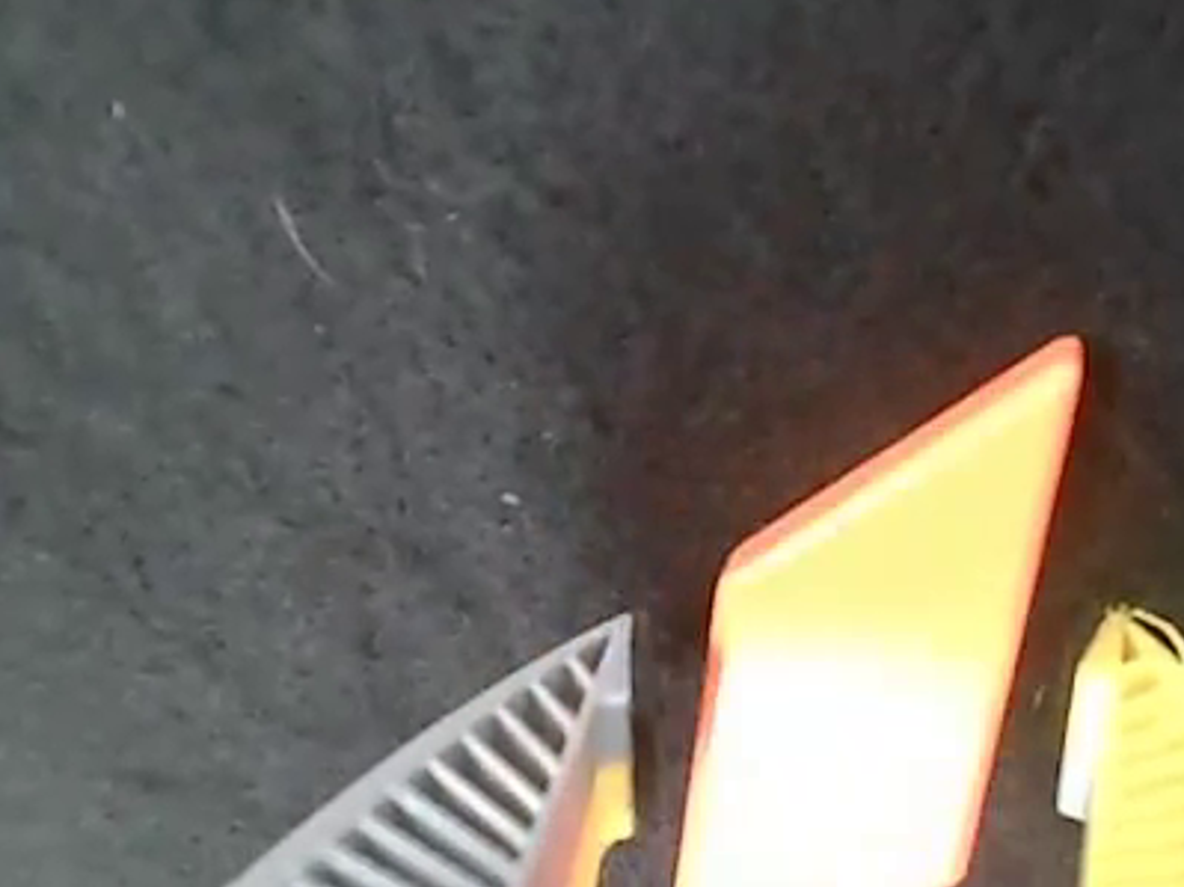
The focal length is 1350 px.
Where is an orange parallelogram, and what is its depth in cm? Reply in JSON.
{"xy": [906, 544], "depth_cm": 11.6}
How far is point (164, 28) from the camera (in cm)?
10.9
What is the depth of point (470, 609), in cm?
12.8
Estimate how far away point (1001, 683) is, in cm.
12.0
